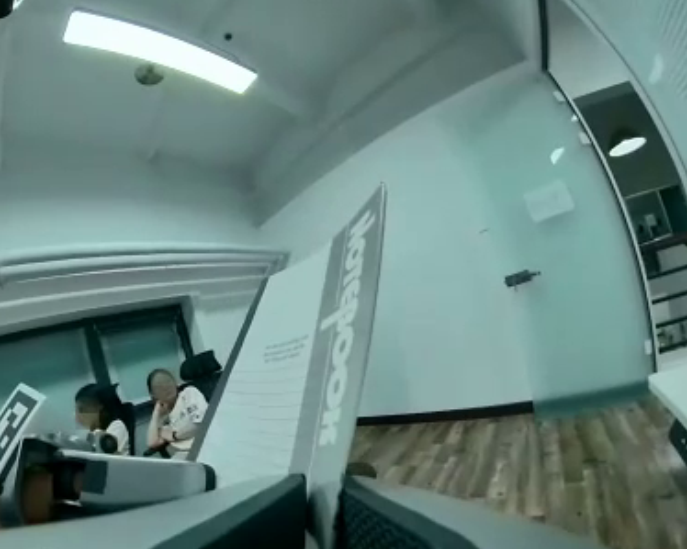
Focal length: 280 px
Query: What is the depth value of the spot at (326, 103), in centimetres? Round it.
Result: 265cm
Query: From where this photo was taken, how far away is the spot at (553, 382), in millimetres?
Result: 1545mm
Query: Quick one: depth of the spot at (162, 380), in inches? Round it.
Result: 51in
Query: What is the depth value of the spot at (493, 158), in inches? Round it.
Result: 71in
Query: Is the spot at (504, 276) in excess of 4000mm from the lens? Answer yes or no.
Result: no
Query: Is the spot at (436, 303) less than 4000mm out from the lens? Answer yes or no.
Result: yes
